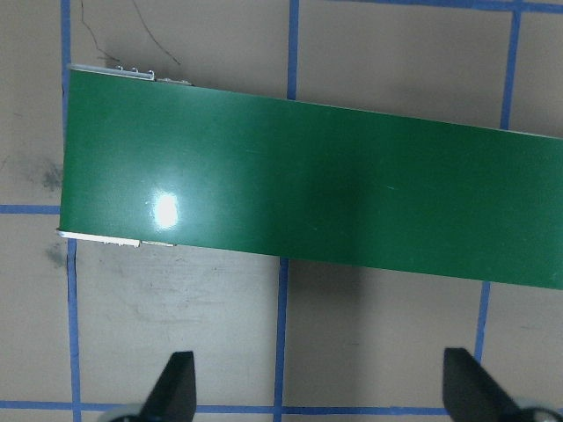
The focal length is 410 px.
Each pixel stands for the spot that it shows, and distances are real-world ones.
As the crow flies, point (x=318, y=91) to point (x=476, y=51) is 18.2 cm.
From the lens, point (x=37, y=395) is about 48.4 cm away.
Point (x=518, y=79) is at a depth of 45.6 cm.
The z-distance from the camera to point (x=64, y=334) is 47.6 cm.
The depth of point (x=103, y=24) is 43.4 cm.
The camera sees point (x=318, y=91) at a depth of 45.0 cm.
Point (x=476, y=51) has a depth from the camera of 45.1 cm.
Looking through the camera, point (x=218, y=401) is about 49.3 cm away.
